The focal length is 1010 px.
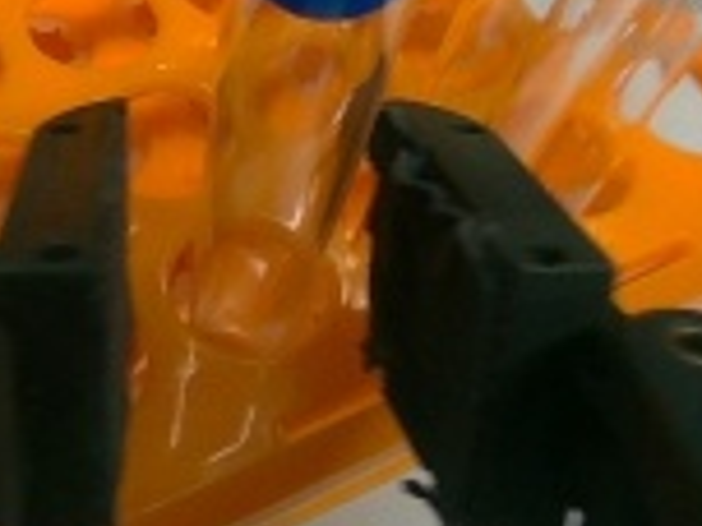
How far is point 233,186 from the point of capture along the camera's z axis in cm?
8.3

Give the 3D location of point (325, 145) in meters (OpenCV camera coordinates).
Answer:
(-0.002, -0.009, 0.075)

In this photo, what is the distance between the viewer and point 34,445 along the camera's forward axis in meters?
0.075

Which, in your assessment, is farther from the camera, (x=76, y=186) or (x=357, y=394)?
(x=357, y=394)

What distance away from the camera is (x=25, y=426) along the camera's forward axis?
0.074 meters

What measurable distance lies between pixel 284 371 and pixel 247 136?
3.7 cm

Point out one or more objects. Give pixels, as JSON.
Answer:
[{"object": "blue-capped clear glass tube", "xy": [325, 16]}]

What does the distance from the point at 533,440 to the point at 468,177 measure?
2.1 centimetres

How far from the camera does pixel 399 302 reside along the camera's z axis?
0.091 metres

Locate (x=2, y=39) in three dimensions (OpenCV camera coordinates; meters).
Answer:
(-0.046, -0.030, 0.126)

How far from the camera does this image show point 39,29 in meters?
0.132

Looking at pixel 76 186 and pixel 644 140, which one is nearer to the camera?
pixel 76 186

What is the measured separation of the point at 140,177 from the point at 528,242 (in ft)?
0.197

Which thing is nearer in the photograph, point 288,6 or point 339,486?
point 288,6

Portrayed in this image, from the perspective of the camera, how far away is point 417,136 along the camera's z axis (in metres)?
0.092

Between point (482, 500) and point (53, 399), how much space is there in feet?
0.111

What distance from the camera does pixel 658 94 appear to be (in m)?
0.130

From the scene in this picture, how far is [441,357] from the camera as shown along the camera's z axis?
3.29 inches
